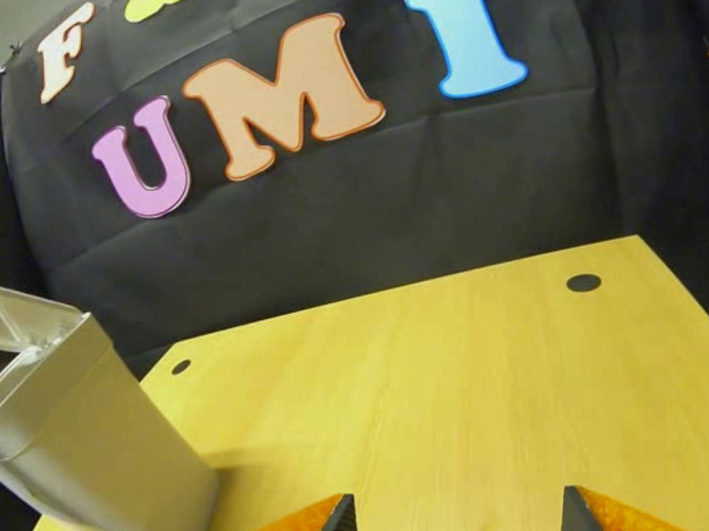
Of the desk seen at [479, 395] and point [453, 284], the one nearer the lens is the desk seen at [479, 395].
In this image, the depth of point [211, 481] is roughly forty-five centimetres.
The straight-line distance between point [453, 284] and the desk seen at [479, 395] is thirty-four centimetres.
Going straight from point [449, 32] to point [664, 113] covers forty-two centimetres.
The range from the camera to point [604, 133] is sixty-seven centimetres.
The distance between the lens and point [449, 32] is sixty-eight centimetres.
